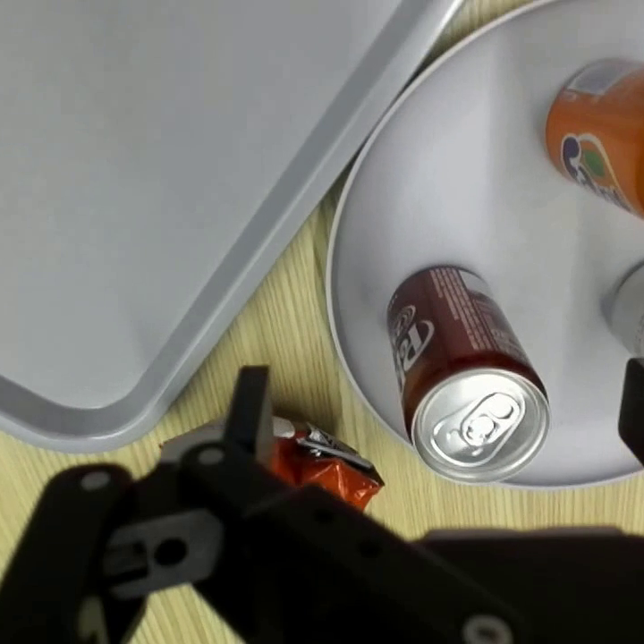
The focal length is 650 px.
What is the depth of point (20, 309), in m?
0.338
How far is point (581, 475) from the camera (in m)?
0.387
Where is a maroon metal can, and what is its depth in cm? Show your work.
Position in the image: (463, 363)
Endpoints: (401, 408), (519, 343)
Span in pixels = sqrt((519 - 401)**2 + (408 - 343)**2) = 135 px
True span ~ 5.4 cm
Distance from the camera = focal length * true span / span in pixels = 650 * 5.4 / 135 = 26.0 cm
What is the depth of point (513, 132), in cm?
30.7
